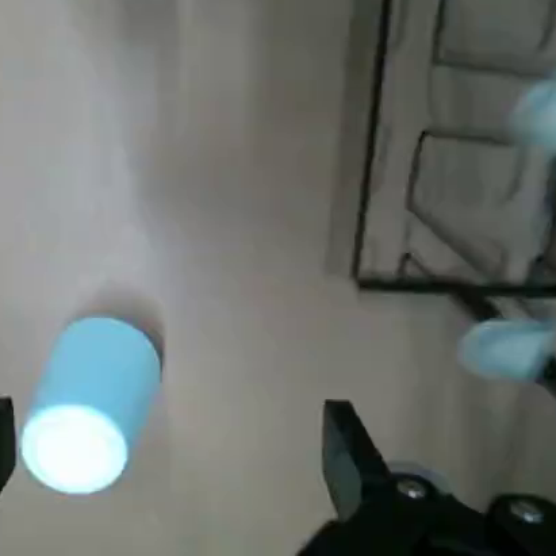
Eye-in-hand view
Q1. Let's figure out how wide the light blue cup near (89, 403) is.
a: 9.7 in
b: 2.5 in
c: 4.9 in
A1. b

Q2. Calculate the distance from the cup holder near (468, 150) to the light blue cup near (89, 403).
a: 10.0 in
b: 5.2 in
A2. a

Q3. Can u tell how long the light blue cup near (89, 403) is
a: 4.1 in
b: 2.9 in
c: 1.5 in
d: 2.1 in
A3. a

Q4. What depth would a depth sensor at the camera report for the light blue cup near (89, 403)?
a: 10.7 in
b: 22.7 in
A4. a

